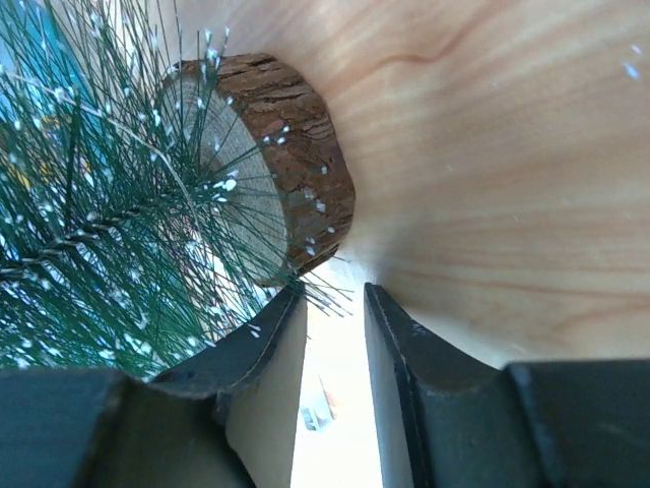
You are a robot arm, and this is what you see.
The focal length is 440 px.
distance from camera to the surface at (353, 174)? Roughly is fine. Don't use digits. Thirteen centimetres.
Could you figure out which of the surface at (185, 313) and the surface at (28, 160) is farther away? The surface at (185, 313).
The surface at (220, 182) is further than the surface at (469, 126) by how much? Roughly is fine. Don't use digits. Four centimetres.
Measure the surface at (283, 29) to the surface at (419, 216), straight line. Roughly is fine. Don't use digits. Seven centimetres.
